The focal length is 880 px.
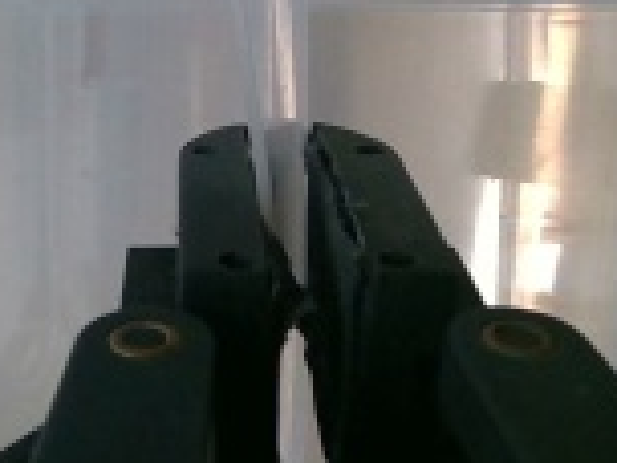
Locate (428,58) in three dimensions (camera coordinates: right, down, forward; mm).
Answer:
(36, -53, 273)

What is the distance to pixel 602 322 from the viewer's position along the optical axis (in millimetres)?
282

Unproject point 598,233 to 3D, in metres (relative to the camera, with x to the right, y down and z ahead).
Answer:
(0.085, 0.000, 0.276)

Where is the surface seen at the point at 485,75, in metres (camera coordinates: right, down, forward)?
(0.052, -0.048, 0.272)

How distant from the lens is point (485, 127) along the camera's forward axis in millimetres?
277

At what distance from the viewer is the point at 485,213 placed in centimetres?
28.4

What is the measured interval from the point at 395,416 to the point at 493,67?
0.669ft

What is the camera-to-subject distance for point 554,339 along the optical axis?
0.078 metres

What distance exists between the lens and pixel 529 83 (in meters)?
0.270

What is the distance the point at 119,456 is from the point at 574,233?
0.777 feet

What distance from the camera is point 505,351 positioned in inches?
2.99

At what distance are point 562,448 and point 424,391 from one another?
1.9 cm

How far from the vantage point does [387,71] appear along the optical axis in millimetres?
277

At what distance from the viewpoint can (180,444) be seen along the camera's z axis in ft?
0.207

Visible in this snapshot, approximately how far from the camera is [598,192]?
0.273 metres
